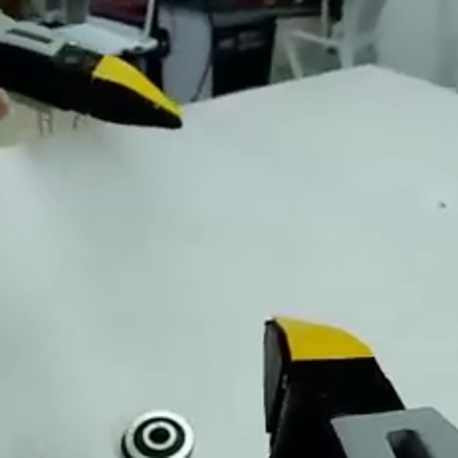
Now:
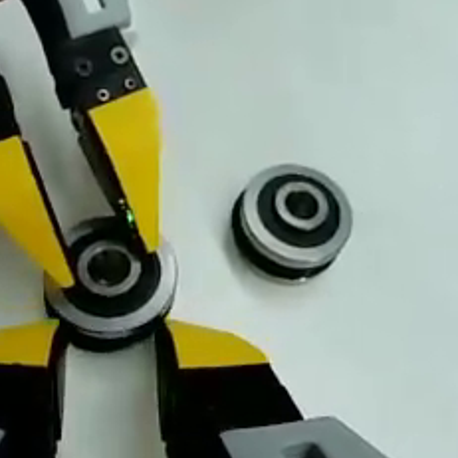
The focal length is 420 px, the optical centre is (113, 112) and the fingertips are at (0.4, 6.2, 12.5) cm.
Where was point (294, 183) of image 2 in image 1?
[155, 423]
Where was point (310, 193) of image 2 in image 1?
[165, 428]
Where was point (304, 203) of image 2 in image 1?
[161, 434]
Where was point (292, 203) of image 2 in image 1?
[154, 434]
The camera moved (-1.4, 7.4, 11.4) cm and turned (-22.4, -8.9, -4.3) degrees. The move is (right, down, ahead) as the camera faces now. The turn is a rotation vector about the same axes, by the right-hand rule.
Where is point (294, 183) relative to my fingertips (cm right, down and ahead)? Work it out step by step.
Match in image 1: (155, 423)
Lens distortion: too large to triangulate
Depth by eye ≈ 14.2 cm
Right of the camera ≈ 6.6 cm
Down from the camera ≈ 2.6 cm
Offset = (right, down, depth) - fingertips = (6.6, 2.6, 14.2) - (0.4, 6.2, 12.5) = (6.2, -3.6, 1.7) cm
Between the fingers? no
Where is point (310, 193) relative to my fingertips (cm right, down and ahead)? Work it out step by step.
Match in image 1: (165, 428)
Lens distortion: too large to triangulate
Depth by eye ≈ 13.7 cm
Right of the camera ≈ 7.1 cm
Down from the camera ≈ 2.9 cm
Offset = (right, down, depth) - fingertips = (7.1, 2.9, 13.7) - (0.4, 6.2, 12.5) = (6.7, -3.3, 1.2) cm
Between the fingers? no
